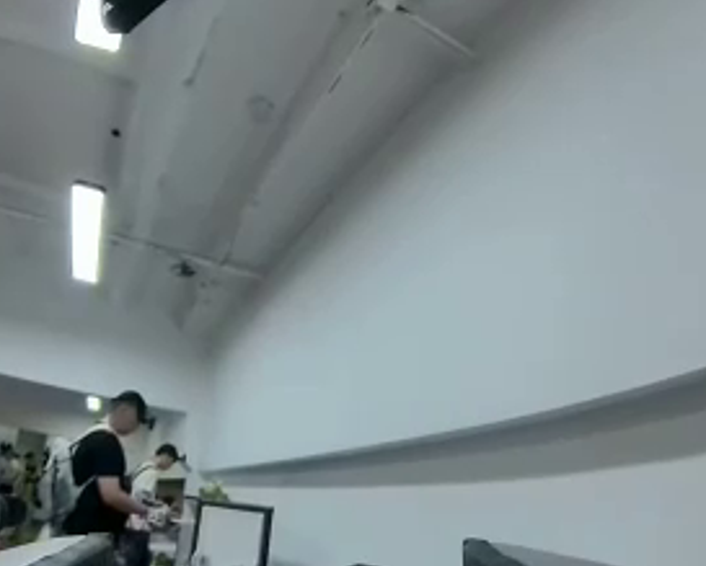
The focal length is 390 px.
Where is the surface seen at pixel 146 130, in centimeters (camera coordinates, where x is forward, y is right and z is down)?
(222.3, -125.4, -101.6)

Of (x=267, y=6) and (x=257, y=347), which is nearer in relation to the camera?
(x=267, y=6)

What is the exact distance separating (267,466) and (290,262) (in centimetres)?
148.8

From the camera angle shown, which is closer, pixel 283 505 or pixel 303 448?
pixel 303 448

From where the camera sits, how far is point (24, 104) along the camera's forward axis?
6.659 feet

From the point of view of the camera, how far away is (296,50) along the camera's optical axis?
1.968 meters

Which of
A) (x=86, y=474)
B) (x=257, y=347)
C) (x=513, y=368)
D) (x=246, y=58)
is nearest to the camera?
(x=513, y=368)

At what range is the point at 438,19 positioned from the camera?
1.614 meters

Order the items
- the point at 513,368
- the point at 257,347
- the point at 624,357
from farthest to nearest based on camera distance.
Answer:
the point at 257,347
the point at 513,368
the point at 624,357

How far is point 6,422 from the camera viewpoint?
3306mm

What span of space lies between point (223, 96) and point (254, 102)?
0.183 m

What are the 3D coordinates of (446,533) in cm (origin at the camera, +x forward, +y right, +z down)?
(119.3, 35.6, 84.4)

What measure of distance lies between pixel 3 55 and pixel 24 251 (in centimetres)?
224.1

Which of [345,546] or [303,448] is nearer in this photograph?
[345,546]

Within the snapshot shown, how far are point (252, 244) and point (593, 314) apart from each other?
2.444 metres

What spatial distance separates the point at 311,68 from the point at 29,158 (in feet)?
7.384

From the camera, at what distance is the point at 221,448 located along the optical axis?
121.32 inches

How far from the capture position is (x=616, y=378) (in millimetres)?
828

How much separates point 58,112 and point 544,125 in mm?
2794

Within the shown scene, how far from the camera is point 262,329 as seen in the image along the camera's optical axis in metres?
2.992

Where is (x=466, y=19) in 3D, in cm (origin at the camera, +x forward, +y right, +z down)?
(161.7, 52.5, -114.9)

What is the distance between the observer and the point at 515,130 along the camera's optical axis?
4.458ft

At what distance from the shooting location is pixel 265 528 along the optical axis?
154.6 centimetres
